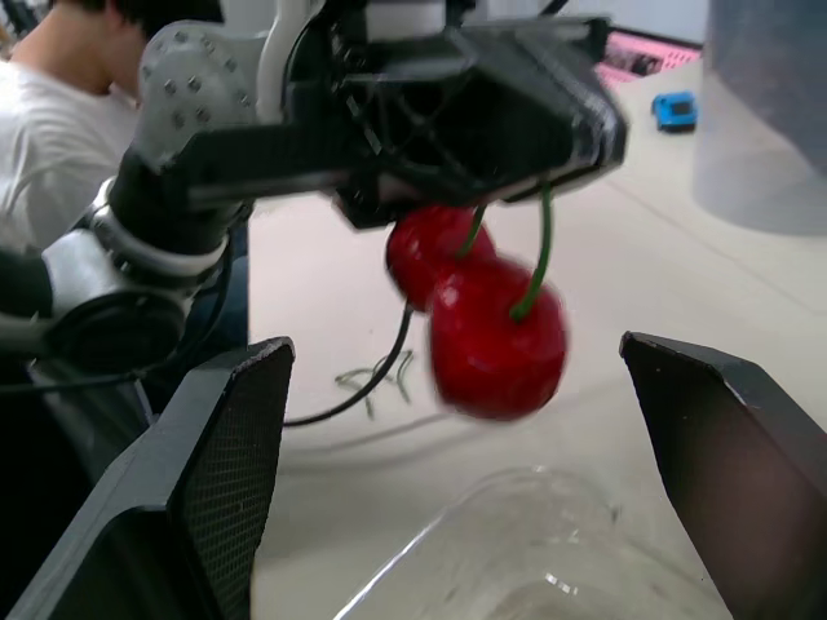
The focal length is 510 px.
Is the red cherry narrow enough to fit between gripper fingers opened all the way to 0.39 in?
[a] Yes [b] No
b
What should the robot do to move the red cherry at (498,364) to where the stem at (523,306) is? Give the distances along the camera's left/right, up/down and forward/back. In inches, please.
0.2 in right / 0.4 in up / 0.2 in forward
